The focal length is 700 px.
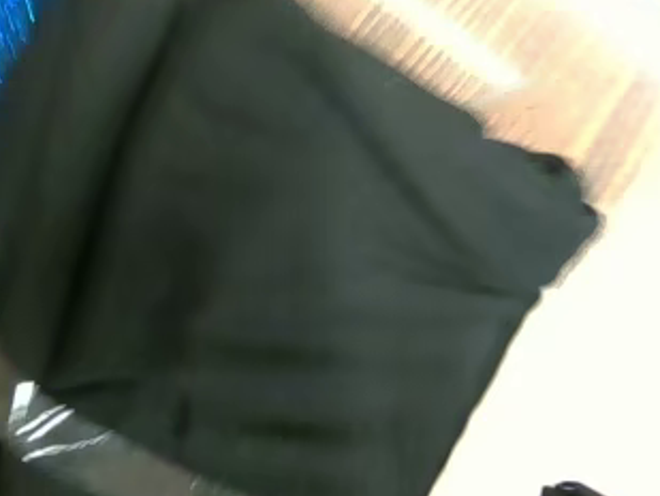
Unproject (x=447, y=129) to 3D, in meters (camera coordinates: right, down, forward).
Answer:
(0.031, -0.032, 0.197)

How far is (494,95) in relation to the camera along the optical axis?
273 mm

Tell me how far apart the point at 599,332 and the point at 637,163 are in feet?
0.219

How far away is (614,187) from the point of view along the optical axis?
0.287m

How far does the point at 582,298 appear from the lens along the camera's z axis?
289 mm

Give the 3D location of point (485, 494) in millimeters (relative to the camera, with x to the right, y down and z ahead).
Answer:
(61, 99, 289)

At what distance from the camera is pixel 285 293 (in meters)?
0.189

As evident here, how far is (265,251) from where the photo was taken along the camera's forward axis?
0.617ft

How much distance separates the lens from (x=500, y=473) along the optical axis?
289 millimetres

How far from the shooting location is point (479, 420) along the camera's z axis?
28.5 centimetres

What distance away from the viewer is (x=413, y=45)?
0.264 meters

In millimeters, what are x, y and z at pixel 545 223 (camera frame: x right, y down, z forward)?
(58, -7, 202)

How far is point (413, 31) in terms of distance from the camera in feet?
0.866
